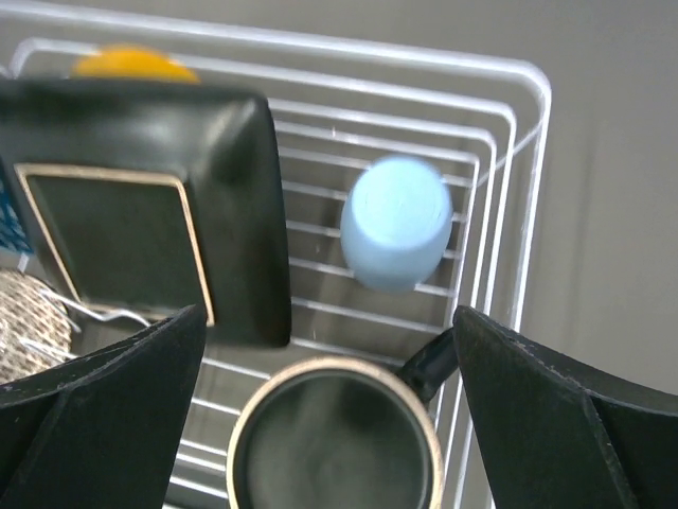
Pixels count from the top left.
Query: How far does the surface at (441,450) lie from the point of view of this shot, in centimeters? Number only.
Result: 31.5
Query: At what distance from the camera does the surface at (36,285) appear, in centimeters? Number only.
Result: 29.8
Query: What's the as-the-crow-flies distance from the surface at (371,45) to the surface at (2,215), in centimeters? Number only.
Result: 32.7
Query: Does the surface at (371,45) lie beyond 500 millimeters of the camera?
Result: no
